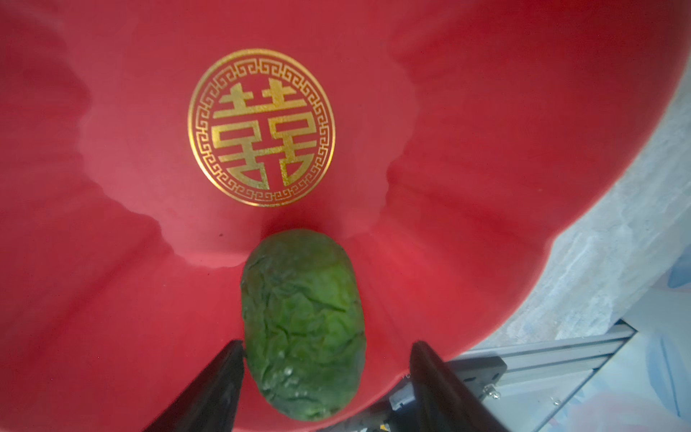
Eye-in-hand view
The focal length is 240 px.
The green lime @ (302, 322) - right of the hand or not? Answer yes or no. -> no
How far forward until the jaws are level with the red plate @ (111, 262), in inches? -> 0.9 inches
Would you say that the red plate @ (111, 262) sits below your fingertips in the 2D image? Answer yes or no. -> no
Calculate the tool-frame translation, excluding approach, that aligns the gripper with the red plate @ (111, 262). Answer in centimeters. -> left: 9.7 centimeters and up: 2.4 centimeters
